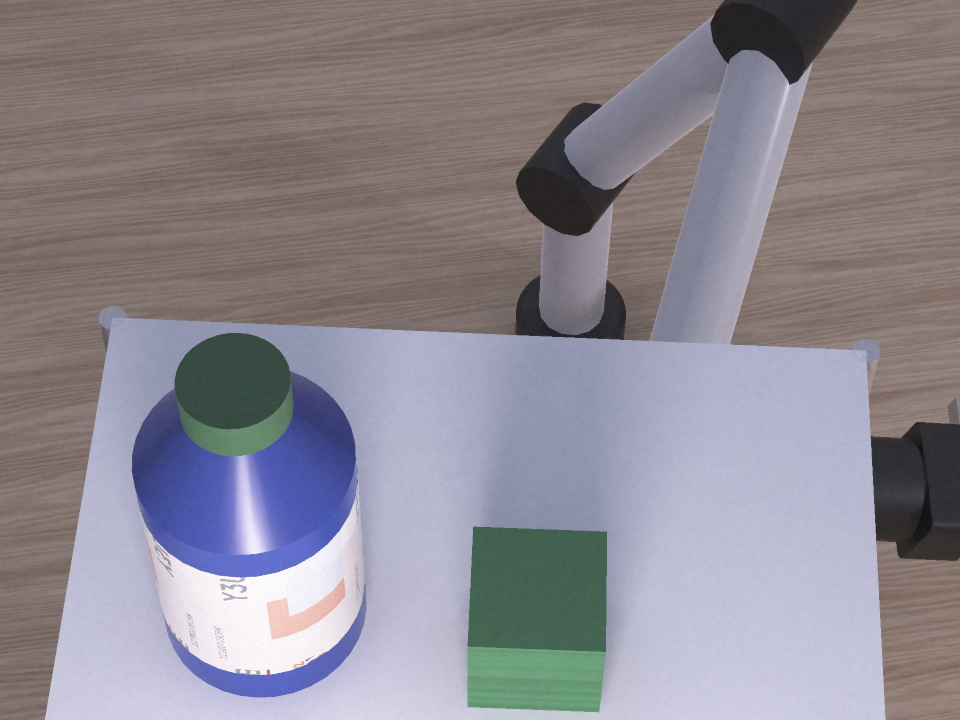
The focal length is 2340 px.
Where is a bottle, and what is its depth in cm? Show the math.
Position in the image: (252, 519)
Edges: (143, 524), (359, 505)
Size in the image = √((359 − 143)² + (524 − 505)²) = 217 px
Physical size ≈ 5.9 cm
Distance = focal length × physical size ÷ size in the image = 2340 × 5.9 ÷ 217 = 63.6 cm
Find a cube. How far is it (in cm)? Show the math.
Position in the image: (537, 619)
Edges: (534, 709), (541, 529)
Size in the image = √((541 − 534)² + (709 − 529)²) = 180 px
Physical size ≈ 5.4 cm
Distance = focal length × physical size ÷ size in the image = 2340 × 5.4 ÷ 180 = 70.2 cm
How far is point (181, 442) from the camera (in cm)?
61.6
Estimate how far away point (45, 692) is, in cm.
135.9
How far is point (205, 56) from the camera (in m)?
1.634
